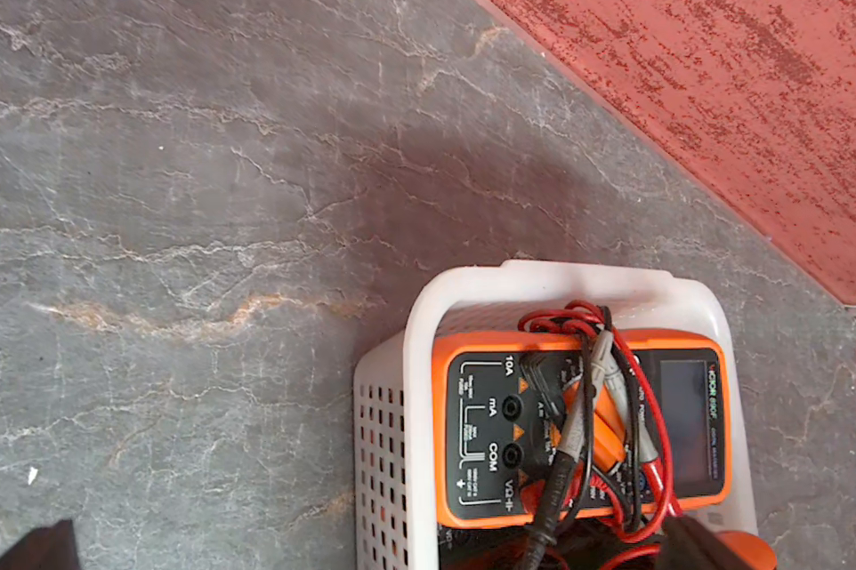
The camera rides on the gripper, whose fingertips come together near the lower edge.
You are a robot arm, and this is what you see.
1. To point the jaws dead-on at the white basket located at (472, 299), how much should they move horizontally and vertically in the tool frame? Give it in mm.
49 millimetres right, 67 millimetres down
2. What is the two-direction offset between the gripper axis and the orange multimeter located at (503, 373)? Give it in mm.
61 millimetres right, 90 millimetres down
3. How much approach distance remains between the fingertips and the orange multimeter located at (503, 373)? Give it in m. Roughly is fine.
0.14 metres
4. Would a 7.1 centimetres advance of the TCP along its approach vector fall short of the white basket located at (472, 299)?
yes
